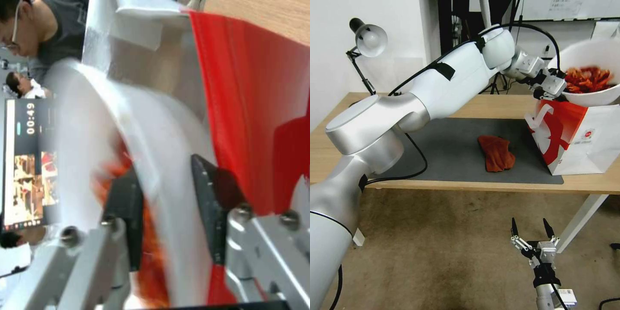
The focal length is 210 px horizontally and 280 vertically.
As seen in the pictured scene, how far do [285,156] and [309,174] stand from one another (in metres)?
0.058

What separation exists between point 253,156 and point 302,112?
89mm

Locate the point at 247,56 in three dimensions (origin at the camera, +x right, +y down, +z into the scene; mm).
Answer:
(68, -54, 154)

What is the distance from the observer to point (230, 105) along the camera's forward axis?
0.145 m

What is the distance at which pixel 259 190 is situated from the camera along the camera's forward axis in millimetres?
149

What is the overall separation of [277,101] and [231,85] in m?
0.057

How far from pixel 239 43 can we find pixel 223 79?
0.087 ft

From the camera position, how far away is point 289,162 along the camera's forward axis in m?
0.191

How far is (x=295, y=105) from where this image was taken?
188 mm

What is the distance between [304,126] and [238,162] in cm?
11.0

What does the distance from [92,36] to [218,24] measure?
19.2 centimetres

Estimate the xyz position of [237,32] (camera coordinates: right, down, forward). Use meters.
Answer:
(0.059, -0.065, 0.149)

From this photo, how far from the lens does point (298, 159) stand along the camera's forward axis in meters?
0.200

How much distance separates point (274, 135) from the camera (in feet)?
0.568

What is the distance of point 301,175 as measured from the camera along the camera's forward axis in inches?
8.19

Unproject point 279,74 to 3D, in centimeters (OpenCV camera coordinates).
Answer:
(10.4, -5.0, 17.5)

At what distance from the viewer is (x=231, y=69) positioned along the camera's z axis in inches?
5.75

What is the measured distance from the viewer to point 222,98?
0.463 feet
